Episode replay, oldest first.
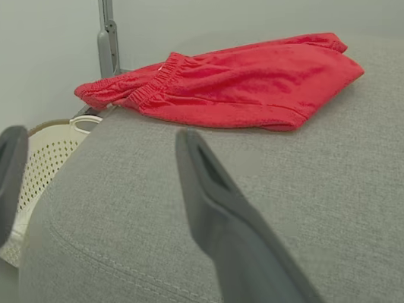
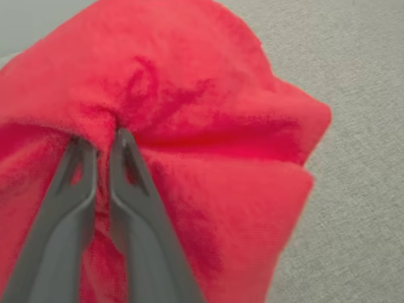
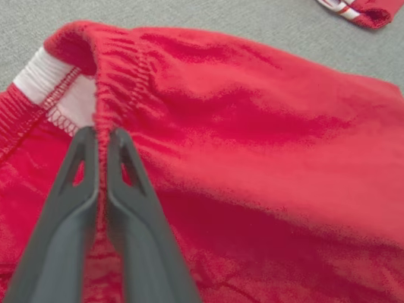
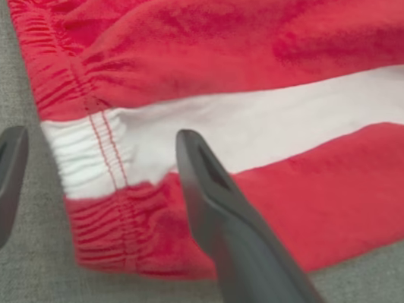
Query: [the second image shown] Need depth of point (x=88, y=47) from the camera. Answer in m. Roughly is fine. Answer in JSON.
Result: {"answer_m": 0.10}
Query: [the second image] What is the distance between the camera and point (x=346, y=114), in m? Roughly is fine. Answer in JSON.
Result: {"answer_m": 0.35}
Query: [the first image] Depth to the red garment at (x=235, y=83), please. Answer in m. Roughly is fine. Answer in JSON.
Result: {"answer_m": 0.40}
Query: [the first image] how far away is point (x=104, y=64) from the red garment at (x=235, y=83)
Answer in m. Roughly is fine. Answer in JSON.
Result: {"answer_m": 0.67}
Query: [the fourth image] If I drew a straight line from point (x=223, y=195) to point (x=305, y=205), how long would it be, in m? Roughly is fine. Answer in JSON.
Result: {"answer_m": 0.07}
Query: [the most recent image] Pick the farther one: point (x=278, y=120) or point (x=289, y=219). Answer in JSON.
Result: {"answer": "point (x=278, y=120)"}
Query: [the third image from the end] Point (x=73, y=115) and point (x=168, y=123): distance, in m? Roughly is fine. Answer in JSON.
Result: {"answer_m": 0.03}
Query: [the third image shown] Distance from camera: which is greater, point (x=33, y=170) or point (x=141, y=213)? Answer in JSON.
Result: {"answer": "point (x=33, y=170)"}
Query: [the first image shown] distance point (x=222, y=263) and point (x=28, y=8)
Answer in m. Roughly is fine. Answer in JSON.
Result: {"answer_m": 0.71}
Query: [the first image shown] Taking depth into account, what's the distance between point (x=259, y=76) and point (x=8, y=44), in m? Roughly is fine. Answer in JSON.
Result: {"answer_m": 0.47}
